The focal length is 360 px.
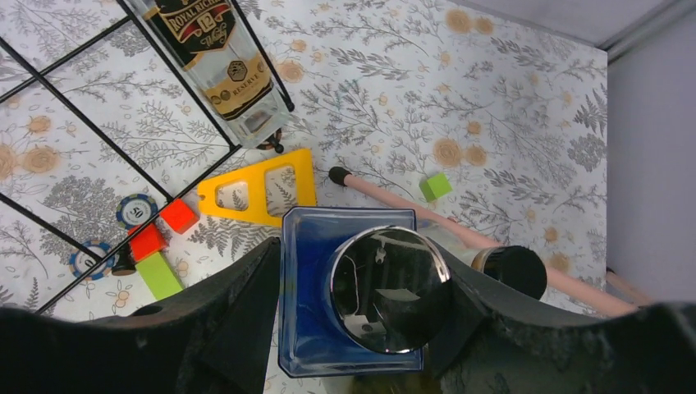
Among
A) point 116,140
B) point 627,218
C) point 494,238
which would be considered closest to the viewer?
point 116,140

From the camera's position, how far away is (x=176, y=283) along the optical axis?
35.4cm

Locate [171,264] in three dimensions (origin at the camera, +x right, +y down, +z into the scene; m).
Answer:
(-0.187, 0.066, 0.368)

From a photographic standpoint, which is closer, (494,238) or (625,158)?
(494,238)

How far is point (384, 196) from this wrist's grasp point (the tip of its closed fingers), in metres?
0.21

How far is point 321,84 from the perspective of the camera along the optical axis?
1.455 feet

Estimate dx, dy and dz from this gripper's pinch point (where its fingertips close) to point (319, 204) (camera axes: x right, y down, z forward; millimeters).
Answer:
(-36, -14, 263)

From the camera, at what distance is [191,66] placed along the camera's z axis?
11.95 inches

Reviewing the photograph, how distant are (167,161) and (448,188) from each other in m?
0.32

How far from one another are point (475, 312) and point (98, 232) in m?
0.40

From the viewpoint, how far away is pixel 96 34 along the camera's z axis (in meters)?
0.40

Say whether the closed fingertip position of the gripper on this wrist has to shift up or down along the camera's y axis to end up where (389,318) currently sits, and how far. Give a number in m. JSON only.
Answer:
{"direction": "down", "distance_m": 0.020}

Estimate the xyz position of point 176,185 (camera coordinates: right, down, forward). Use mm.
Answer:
(-190, -16, 385)

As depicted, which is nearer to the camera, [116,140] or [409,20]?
[116,140]

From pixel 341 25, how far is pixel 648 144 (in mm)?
450

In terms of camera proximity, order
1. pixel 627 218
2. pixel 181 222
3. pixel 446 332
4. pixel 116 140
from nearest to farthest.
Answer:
pixel 446 332 → pixel 181 222 → pixel 116 140 → pixel 627 218

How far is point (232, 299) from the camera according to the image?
85 mm

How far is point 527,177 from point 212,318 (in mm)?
486

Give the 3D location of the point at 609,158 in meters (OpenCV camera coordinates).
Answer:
(0.381, -0.062, 0.519)

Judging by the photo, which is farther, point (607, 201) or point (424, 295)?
point (607, 201)

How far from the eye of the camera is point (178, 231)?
1.183ft

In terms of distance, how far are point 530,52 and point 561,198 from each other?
0.723 feet

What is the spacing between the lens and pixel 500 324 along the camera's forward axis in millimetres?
62

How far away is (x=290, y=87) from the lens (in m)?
0.43

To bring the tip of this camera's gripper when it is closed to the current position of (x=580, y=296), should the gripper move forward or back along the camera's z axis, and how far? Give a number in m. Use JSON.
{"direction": "forward", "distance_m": 0.096}

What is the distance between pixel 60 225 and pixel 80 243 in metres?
0.03

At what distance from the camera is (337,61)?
0.46 metres
